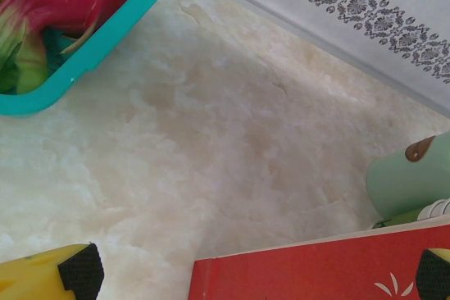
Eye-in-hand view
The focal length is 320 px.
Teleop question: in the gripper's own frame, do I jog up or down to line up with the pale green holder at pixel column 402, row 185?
Down.
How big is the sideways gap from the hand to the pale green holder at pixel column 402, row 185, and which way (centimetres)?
19.1 centimetres to the right.
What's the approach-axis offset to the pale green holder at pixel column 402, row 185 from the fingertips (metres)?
Approximately 0.295 metres.
